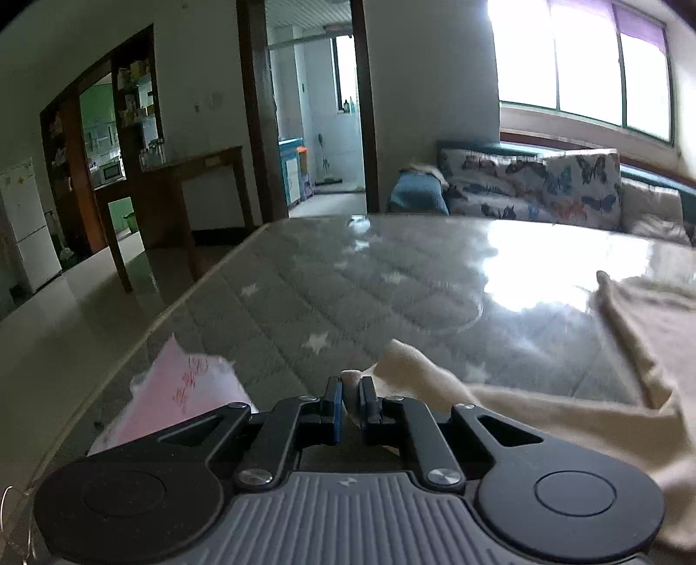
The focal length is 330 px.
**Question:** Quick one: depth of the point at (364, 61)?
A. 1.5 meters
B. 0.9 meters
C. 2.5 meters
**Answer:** A.

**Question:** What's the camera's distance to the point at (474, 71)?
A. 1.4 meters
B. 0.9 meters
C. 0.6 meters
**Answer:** A.

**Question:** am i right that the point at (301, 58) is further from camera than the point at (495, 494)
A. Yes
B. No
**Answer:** A.

